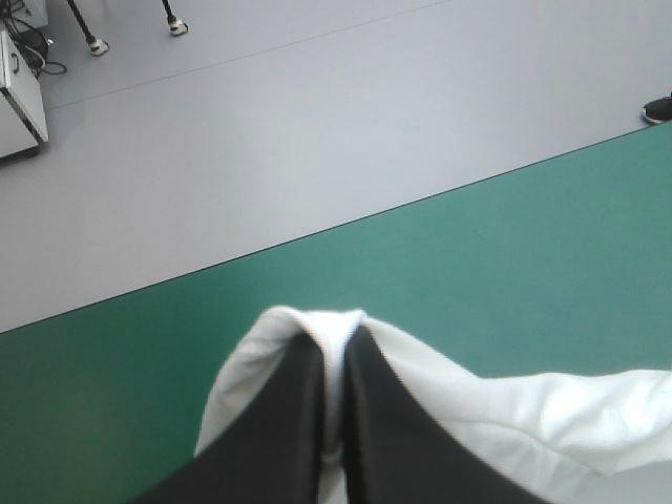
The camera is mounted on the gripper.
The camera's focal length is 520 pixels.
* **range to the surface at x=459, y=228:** 23 in
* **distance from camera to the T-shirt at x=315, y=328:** 4 in
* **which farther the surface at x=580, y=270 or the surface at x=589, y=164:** the surface at x=589, y=164
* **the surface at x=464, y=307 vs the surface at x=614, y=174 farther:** the surface at x=614, y=174
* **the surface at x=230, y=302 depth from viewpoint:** 21 in
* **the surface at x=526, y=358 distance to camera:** 19 in
